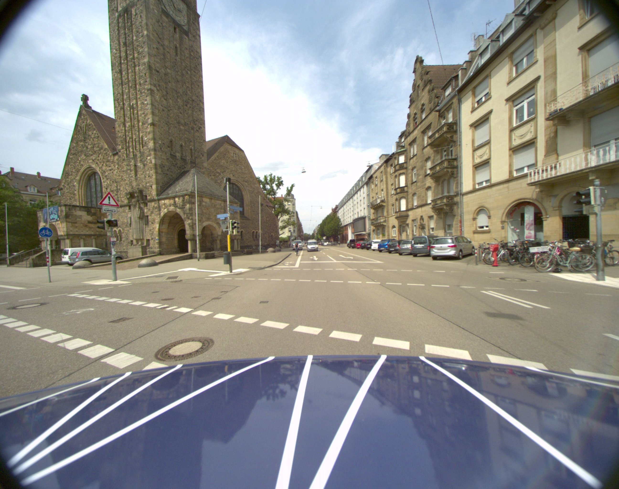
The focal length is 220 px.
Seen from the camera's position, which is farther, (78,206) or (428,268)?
(78,206)

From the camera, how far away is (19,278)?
1477 centimetres

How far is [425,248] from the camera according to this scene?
17.6m

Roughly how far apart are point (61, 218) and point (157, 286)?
26.9 metres

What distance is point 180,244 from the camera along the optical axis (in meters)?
27.2

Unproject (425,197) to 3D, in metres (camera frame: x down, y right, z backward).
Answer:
(-6.31, 14.64, -27.68)

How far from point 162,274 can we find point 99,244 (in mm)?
22636

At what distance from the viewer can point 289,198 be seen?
232 feet

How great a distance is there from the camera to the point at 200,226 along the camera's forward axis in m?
22.6

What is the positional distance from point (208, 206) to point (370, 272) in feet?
64.1

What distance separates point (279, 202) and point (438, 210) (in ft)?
170

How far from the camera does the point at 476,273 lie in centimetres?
1017

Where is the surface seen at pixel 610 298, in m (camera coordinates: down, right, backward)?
(1.37, 8.00, -5.80)

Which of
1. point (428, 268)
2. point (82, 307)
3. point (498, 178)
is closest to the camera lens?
point (82, 307)

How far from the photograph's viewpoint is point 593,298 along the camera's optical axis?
5.83m

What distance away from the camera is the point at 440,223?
24.8m

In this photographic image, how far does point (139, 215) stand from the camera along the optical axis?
24403 millimetres

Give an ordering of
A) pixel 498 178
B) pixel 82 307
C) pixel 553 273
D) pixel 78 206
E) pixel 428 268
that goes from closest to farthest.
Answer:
pixel 82 307 → pixel 553 273 → pixel 428 268 → pixel 498 178 → pixel 78 206

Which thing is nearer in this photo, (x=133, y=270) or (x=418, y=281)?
(x=418, y=281)

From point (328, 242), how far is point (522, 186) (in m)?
56.9

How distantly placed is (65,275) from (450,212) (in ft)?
107

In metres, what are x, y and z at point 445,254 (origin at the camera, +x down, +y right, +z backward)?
(0.52, 8.98, -14.44)

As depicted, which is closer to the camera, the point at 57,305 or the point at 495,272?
the point at 57,305
